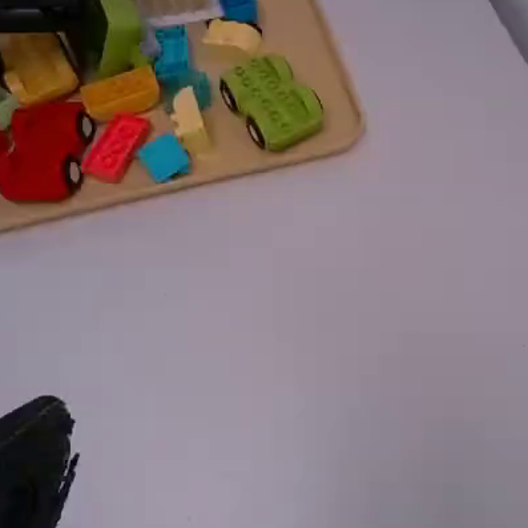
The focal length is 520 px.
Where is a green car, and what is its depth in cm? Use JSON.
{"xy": [277, 107], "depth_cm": 43.4}
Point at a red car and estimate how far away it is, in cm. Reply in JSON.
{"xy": [37, 161], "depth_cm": 41.3}
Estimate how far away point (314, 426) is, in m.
0.331
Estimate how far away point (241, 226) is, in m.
0.407
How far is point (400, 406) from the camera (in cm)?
33.5
